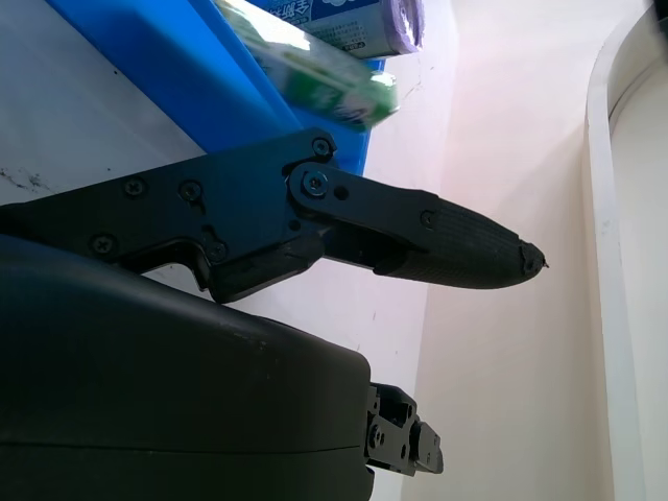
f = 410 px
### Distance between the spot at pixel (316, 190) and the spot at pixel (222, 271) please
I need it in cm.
2.3 cm.

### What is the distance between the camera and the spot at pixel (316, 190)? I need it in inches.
3.1 in.

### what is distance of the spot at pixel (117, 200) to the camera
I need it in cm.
6.9 cm.

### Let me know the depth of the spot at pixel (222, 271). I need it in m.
0.074 m.

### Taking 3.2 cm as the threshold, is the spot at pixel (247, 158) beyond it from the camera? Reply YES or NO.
YES.

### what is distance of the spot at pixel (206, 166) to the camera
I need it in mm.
75 mm.

